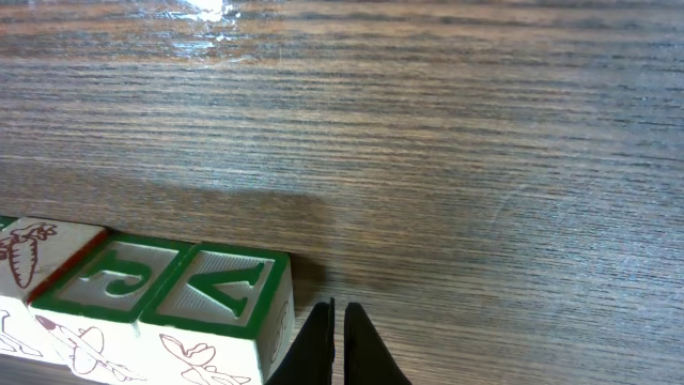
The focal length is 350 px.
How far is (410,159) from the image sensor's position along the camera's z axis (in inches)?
3.12

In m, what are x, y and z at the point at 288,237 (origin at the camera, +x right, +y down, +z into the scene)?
(-0.014, 0.013, 0.097)

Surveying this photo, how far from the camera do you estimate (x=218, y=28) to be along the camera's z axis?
0.071 m

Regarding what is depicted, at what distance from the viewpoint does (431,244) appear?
0.090 meters

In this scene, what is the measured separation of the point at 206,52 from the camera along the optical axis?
7.4cm

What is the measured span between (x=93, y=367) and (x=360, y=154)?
0.299 ft

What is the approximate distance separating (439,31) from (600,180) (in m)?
0.048

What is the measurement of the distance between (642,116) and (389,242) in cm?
5.9

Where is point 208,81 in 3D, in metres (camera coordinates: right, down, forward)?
(-0.029, -0.025, 0.077)

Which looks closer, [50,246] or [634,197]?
[634,197]

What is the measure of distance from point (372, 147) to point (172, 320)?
0.203 feet

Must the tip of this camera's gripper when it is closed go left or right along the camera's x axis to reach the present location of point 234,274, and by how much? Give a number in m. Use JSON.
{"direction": "left", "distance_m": 0.028}

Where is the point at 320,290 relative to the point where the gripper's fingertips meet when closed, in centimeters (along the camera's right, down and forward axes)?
(-0.6, -0.5, 1.1)

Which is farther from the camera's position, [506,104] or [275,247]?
[275,247]

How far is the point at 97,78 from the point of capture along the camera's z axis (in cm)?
8.1

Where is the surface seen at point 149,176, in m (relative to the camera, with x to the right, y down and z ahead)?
(-0.052, -0.004, 0.094)

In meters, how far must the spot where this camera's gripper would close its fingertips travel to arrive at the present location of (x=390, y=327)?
0.024

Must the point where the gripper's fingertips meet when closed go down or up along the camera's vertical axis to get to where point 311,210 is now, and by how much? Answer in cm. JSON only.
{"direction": "up", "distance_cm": 3.0}

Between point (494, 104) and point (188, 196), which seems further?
point (188, 196)

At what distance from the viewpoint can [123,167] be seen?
9.4 cm

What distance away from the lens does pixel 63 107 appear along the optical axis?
8.7cm

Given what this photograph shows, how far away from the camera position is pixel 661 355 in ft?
0.320

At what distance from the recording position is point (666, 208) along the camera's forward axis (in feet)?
0.247

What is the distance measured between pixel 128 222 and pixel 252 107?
5.8cm

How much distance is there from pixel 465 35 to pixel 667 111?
0.136 feet
